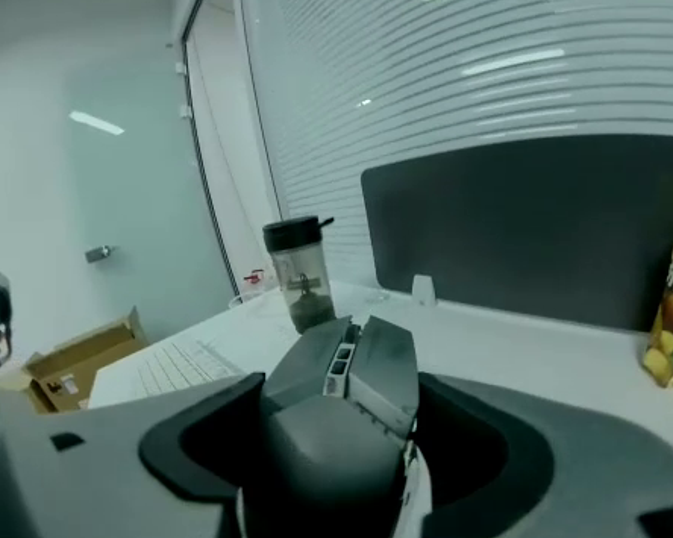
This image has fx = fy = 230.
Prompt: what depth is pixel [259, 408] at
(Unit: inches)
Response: 3.5

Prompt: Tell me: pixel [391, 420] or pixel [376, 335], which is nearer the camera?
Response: pixel [391, 420]

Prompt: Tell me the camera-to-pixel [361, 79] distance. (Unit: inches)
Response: 14.2

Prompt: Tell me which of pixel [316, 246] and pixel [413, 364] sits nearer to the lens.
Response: pixel [413, 364]

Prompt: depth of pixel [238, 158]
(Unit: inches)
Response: 65.2

